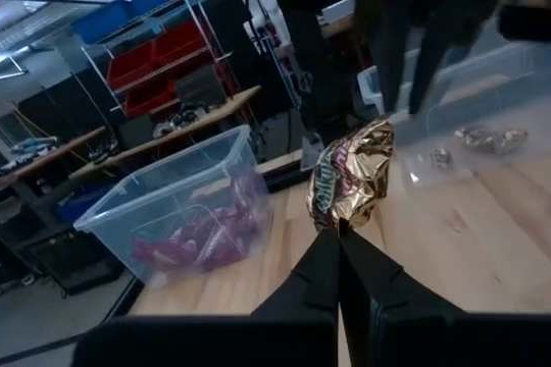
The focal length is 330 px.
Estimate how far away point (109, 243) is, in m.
0.46
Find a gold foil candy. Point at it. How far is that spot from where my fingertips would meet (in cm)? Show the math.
Where the fingertips would meet: at (331, 244), depth ≈ 11.0 cm
Gold foil candy: at (352, 178), depth ≈ 11.4 cm
Ahead = object depth − fingertip depth = 11.4 − 11.0 = 0.4 cm
Right of the fingertips ≈ 0.8 cm
Down from the fingertips ≈ -2.2 cm
Straight-line distance = √(ahead² + right² + down²) = √(0.4² + 0.8² + (-2.2)²) = 2.4 cm
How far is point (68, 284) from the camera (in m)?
2.59
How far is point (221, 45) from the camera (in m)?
3.34
